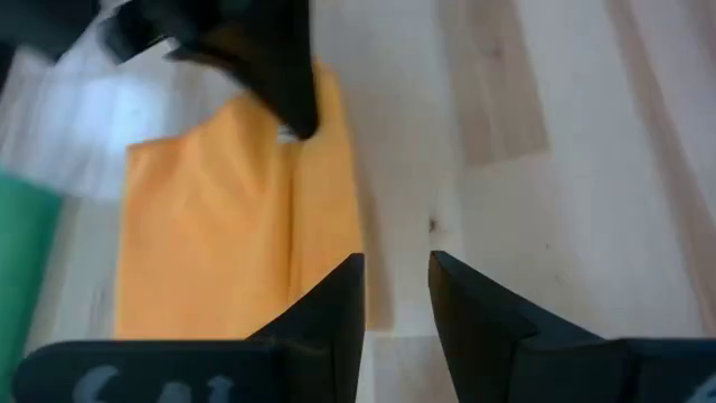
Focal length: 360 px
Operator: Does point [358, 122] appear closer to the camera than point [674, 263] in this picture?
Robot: no
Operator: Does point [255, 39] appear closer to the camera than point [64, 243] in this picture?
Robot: yes
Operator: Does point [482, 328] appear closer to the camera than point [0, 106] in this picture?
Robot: yes
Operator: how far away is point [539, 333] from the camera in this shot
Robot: 5.9 centimetres
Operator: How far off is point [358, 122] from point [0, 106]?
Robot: 52.3 centimetres
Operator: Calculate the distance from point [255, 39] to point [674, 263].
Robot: 18.8 centimetres
